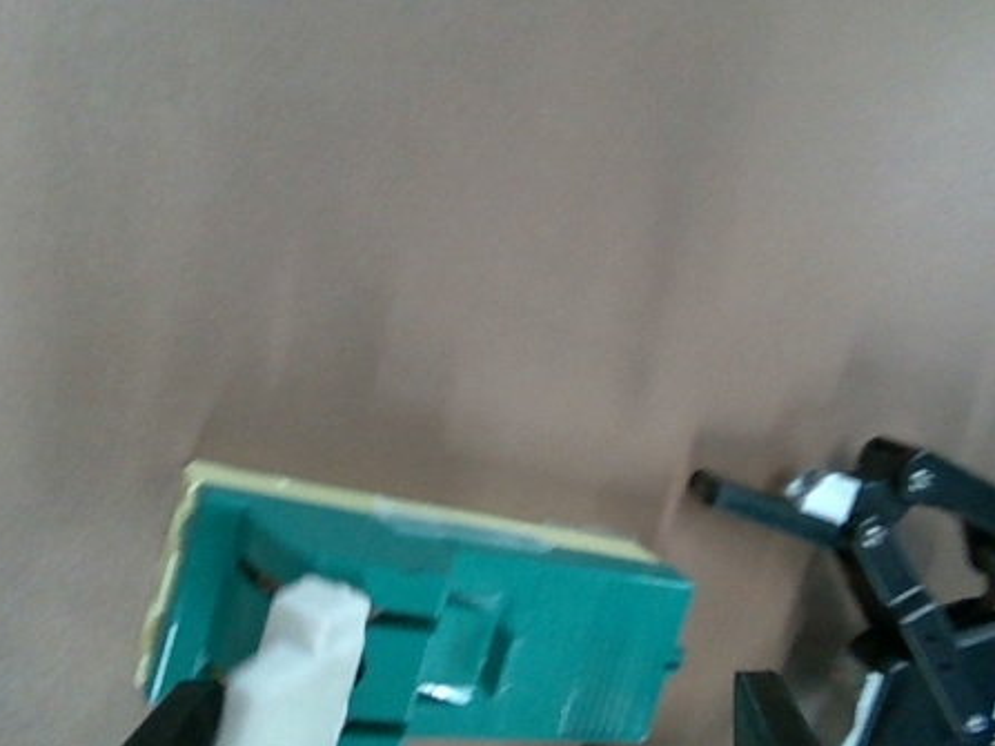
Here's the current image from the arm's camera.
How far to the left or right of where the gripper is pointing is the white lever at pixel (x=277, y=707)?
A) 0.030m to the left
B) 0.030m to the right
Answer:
A
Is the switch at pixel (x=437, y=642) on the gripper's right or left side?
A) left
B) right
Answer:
A
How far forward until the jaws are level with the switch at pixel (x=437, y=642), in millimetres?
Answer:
20mm
